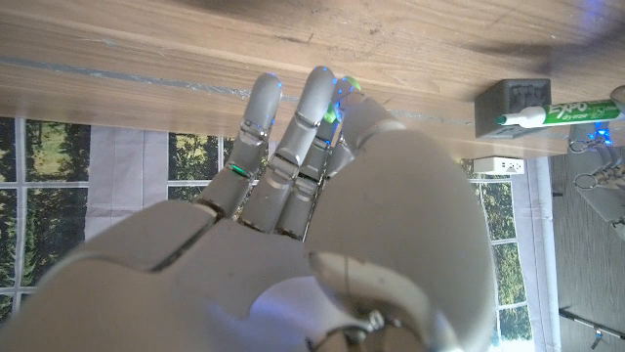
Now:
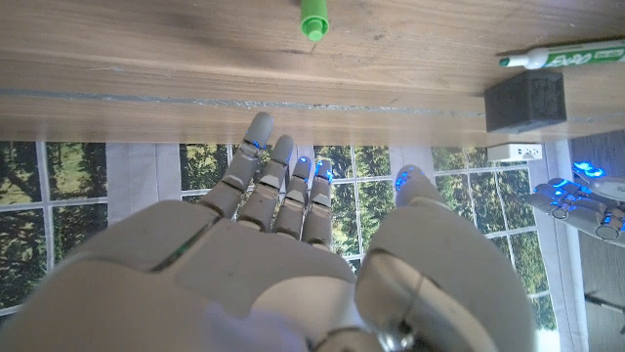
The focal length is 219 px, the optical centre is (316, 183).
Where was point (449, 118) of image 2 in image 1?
[439, 125]
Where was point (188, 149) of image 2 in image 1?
[178, 138]
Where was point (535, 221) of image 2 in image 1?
[516, 233]
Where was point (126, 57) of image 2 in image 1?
[119, 29]
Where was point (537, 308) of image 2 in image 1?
[515, 318]
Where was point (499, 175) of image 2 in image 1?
[484, 187]
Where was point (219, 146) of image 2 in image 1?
[210, 137]
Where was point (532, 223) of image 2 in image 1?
[513, 235]
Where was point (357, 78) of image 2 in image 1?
[352, 74]
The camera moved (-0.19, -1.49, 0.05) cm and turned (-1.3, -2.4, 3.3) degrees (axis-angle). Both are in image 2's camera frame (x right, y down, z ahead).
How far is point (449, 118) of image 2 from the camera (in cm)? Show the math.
In image 1: (439, 125)
Lens distortion: small
Corrected for the turn = (439, 125) rotated by (1.3, 2.4, -3.3) degrees = (448, 111)
Shift in y = 111 - 118 = -7 px, too small to triangulate
Depth ≈ 40.6 cm
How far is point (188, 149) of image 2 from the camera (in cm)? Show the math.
In image 1: (178, 138)
Lens distortion: small
Corrected for the turn = (178, 138) rotated by (1.3, 2.4, -3.3) degrees = (187, 142)
Shift in y = 142 - 149 = -7 px, too small to triangulate
Depth ≈ 52.2 cm
